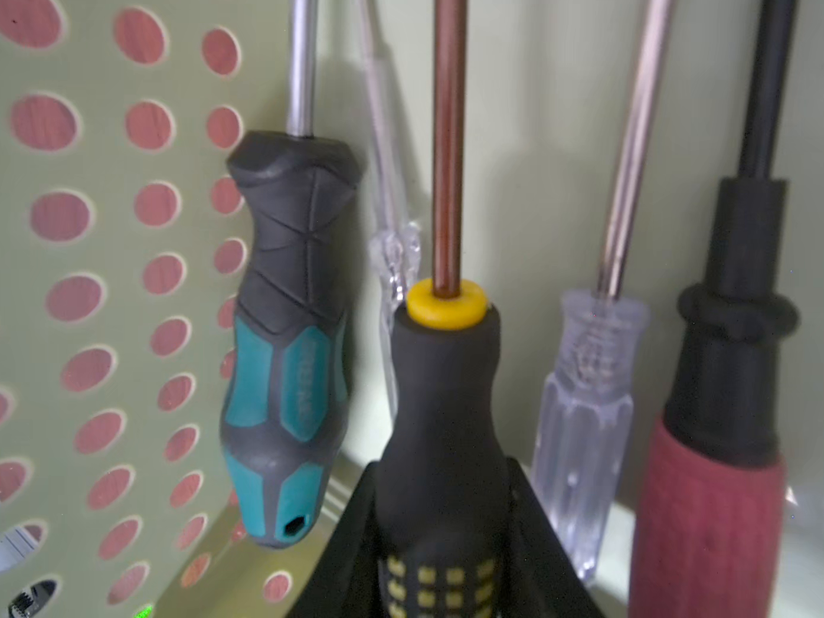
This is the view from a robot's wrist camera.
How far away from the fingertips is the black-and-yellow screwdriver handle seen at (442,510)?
0.030 metres
